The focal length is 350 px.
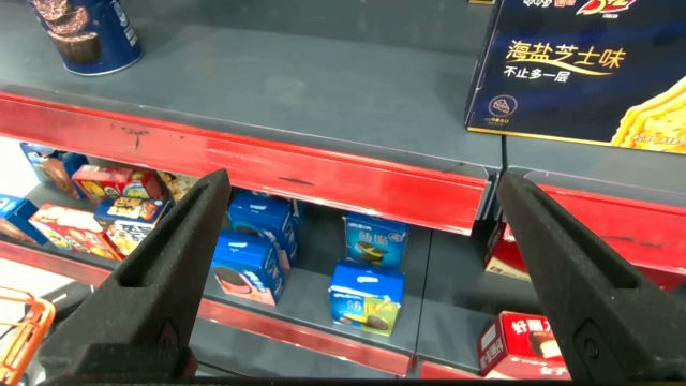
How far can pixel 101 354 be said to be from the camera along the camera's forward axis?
60mm

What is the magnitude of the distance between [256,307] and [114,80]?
40.0 cm

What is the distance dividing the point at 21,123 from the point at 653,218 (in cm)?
48.0

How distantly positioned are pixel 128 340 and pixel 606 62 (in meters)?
0.242

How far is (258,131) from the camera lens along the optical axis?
0.839 ft

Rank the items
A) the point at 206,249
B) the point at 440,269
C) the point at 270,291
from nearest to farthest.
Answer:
the point at 206,249 → the point at 270,291 → the point at 440,269

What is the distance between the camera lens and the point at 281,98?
27.9 cm

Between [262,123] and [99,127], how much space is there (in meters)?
0.141

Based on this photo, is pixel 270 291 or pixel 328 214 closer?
pixel 270 291

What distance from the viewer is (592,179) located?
0.679ft

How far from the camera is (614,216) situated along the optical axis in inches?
8.14

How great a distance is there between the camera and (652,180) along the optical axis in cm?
20.5

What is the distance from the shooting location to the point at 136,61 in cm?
32.3

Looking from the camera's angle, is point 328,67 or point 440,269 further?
point 440,269

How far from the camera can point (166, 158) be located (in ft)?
0.919

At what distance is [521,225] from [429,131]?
0.149 m

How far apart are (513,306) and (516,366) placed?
0.501 feet

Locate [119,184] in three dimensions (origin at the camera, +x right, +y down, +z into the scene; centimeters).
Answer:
(-40.1, -1.5, 62.5)

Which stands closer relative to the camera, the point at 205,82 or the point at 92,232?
the point at 205,82

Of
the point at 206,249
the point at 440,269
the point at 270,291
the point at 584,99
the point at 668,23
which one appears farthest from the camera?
the point at 440,269

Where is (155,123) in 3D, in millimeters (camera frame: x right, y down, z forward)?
(-143, -53, 267)

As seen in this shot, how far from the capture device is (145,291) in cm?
7.4

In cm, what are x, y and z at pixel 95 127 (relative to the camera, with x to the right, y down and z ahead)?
(-20.1, -5.4, 28.3)
